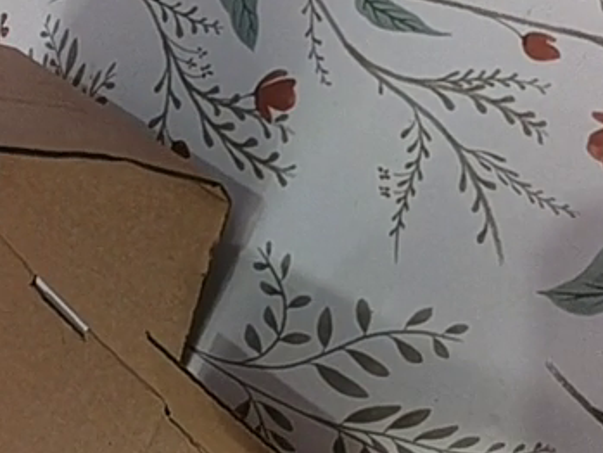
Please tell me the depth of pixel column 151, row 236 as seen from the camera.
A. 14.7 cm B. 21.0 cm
A
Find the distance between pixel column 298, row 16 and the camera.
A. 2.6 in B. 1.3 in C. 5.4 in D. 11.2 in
C
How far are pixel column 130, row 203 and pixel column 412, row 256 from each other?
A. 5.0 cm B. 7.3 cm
B
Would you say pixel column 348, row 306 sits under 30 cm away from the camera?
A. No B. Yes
B
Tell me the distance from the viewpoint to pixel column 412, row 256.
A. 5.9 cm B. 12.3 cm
B
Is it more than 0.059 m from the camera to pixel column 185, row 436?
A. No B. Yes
B
